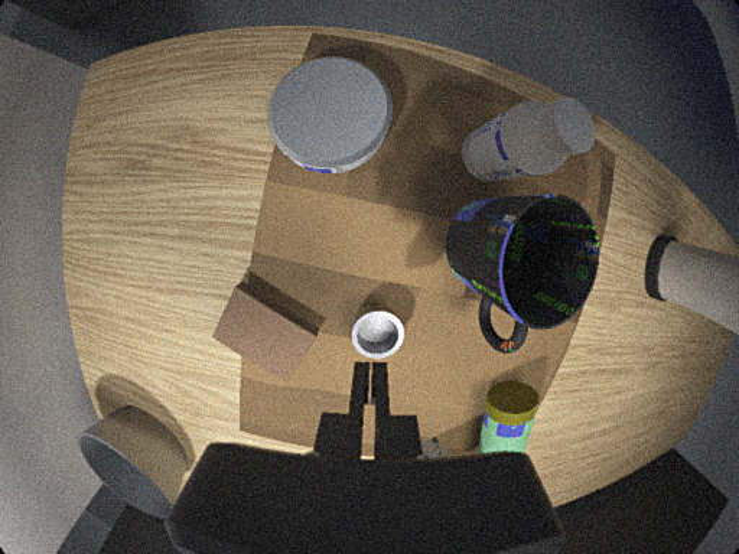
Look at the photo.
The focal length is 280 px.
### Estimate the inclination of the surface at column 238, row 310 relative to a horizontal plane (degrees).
0

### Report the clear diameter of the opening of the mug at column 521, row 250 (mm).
74

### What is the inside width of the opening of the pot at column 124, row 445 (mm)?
138

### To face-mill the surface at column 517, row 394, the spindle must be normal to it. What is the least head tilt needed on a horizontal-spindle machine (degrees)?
0

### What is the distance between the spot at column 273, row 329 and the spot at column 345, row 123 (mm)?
159

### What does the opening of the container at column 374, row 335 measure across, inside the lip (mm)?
32

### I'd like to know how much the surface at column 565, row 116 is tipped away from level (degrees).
0

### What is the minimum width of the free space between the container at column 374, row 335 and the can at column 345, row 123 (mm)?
103

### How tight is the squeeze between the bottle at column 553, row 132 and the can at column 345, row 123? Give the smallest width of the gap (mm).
62

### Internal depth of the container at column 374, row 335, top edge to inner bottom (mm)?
20

